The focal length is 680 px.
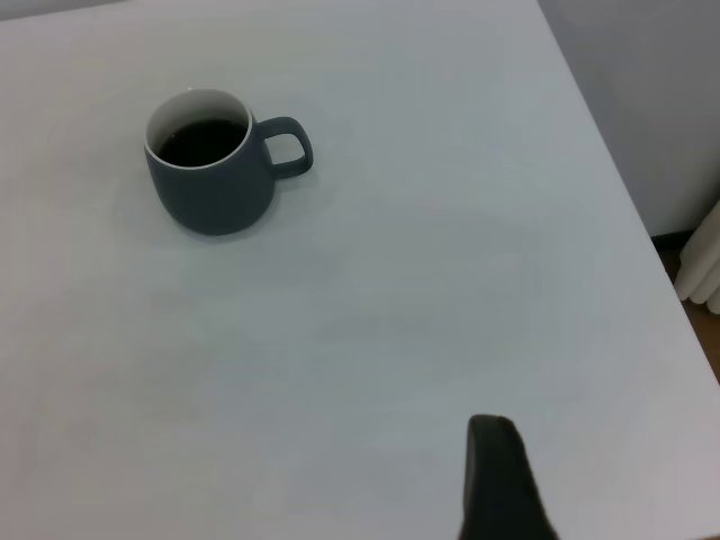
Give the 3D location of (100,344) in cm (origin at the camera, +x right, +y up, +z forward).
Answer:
(-18.8, -5.1, 51.2)

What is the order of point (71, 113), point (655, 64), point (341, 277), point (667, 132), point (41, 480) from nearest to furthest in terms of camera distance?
point (41, 480) < point (341, 277) < point (71, 113) < point (655, 64) < point (667, 132)

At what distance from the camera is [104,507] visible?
1.490 ft

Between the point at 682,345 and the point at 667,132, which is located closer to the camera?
the point at 682,345

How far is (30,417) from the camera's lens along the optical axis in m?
0.484

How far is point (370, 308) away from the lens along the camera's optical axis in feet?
1.729

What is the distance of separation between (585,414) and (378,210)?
226mm

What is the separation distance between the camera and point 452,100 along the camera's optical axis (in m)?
0.634

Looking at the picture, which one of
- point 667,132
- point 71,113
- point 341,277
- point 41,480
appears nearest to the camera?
point 41,480

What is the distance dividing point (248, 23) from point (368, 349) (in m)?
0.370

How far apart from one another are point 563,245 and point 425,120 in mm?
169

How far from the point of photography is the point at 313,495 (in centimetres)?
45.8

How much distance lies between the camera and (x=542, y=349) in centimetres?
51.1

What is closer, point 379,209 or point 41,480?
point 41,480

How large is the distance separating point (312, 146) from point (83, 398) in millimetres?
279

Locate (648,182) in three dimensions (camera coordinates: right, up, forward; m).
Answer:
(0.504, 0.159, 1.180)

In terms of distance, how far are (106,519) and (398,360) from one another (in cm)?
22.4

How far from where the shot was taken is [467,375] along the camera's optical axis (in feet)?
1.641

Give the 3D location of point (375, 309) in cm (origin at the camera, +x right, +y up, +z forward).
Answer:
(1.6, -2.6, 52.6)

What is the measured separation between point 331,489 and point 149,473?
4.87 inches

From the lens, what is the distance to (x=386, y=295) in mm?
533

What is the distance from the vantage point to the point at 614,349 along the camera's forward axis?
1.676 ft

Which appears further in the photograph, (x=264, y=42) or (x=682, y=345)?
(x=264, y=42)
